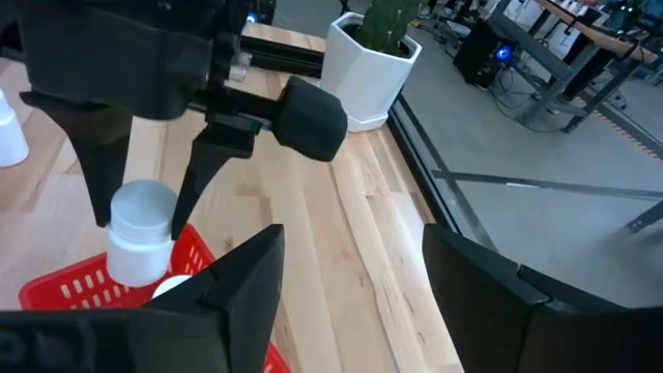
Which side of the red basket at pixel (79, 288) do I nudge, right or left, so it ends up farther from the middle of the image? right
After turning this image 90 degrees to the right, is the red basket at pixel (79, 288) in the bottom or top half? top
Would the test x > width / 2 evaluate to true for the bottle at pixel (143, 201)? no
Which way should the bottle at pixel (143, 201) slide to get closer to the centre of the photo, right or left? right
